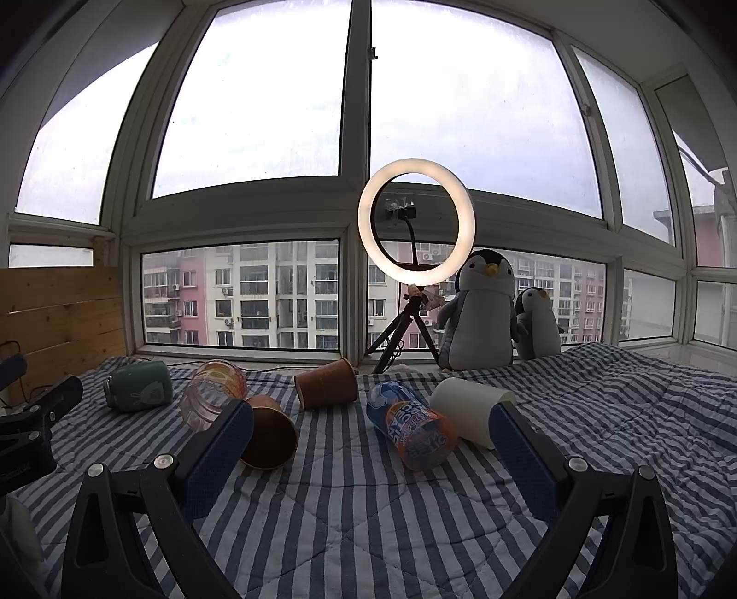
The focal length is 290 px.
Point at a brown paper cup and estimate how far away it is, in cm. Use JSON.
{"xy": [331, 383], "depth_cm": 42.3}
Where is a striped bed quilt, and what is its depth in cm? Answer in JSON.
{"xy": [341, 523], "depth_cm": 19.5}
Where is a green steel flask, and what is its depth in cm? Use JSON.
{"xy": [142, 385], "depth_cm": 33.5}
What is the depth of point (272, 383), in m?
0.516
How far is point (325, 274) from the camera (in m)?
0.730
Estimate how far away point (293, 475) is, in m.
0.259
